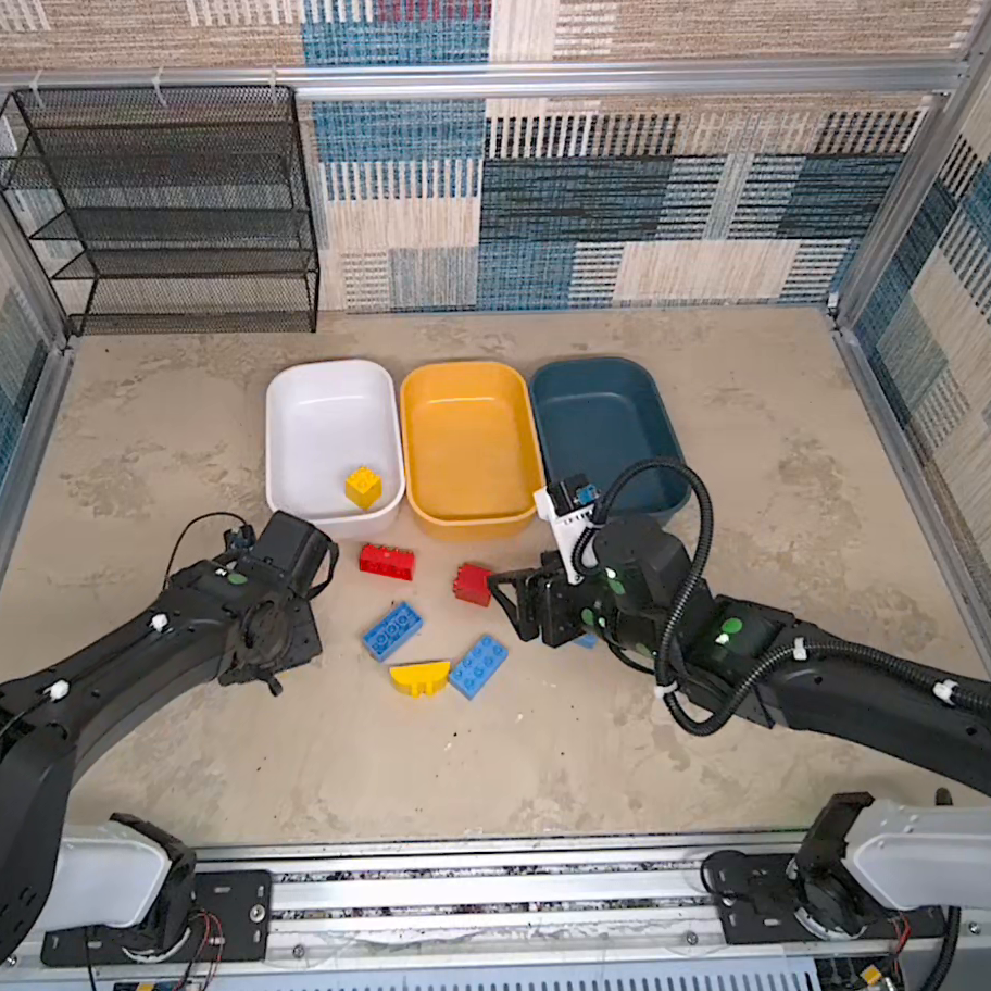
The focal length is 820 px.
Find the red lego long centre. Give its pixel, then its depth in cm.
(373, 559), 96.2 cm
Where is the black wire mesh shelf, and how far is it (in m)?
(147, 209), 1.122 m
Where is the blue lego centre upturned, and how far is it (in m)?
(396, 628), 0.908 m
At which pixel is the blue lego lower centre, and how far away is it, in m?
(484, 660), 0.887 m
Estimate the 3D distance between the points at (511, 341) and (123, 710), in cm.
81.2
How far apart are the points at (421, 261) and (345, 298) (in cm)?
13.3
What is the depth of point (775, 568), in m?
0.973
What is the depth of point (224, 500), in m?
1.040
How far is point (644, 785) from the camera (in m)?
0.828
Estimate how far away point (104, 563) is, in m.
0.984
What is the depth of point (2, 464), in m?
1.118
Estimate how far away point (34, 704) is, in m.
0.467
